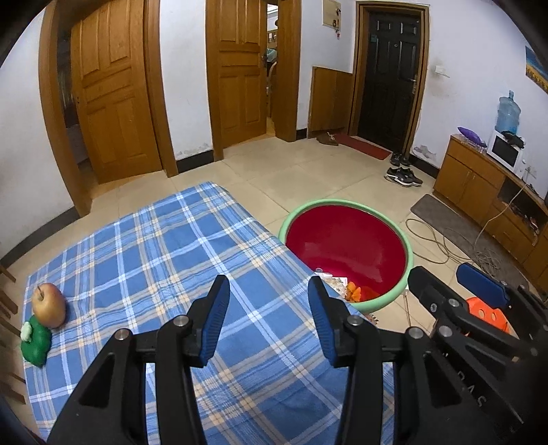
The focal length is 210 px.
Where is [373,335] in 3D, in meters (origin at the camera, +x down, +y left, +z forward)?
(0.041, -0.038, 0.064)

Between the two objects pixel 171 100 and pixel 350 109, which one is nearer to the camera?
pixel 171 100

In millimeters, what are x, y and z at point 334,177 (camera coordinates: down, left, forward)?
(-403, -515, 1632)

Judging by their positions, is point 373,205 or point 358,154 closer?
point 373,205

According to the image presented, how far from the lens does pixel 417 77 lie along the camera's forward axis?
142.6 centimetres

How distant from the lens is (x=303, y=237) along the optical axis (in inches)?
17.43

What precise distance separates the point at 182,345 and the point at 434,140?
100.50 inches

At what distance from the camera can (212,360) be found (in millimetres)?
189

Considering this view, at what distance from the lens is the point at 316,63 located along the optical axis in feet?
5.703

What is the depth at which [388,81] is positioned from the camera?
1814mm

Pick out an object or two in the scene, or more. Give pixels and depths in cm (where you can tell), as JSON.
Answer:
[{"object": "blue plaid tablecloth", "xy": [154, 246], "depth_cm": 31.2}, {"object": "apple", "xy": [49, 304]}]

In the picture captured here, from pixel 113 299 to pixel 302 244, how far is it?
0.379 m

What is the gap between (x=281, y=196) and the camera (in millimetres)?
1409

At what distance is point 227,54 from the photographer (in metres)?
1.440

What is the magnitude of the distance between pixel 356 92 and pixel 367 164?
1176 mm

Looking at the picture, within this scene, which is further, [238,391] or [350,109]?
[350,109]

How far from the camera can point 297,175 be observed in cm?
163.0

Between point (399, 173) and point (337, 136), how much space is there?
3.807ft
